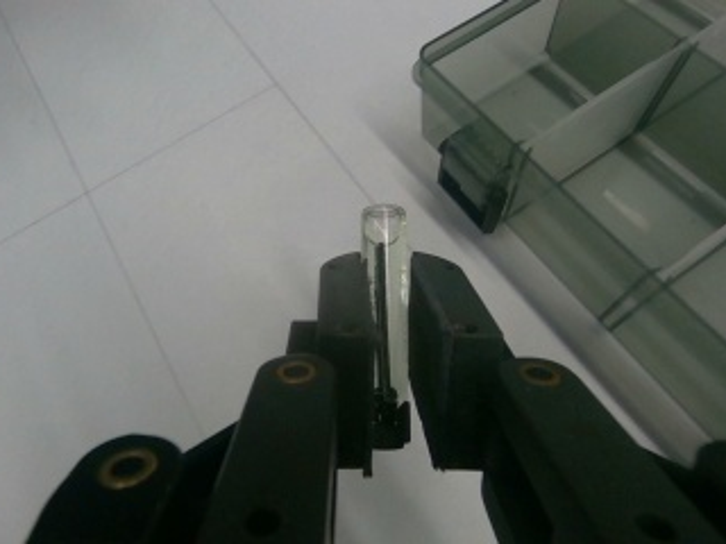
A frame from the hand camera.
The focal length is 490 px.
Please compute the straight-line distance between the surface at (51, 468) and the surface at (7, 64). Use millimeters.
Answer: Straight line: 199 mm.
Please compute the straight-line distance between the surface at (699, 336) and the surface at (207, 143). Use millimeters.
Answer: Straight line: 181 mm.
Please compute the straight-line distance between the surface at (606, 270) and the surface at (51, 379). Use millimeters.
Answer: Straight line: 182 mm.
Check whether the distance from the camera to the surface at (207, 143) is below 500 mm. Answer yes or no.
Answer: yes
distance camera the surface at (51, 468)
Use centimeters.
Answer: Somewhere near 15.6 cm.
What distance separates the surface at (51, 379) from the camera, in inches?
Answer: Roughly 6.6 in from the viewpoint.
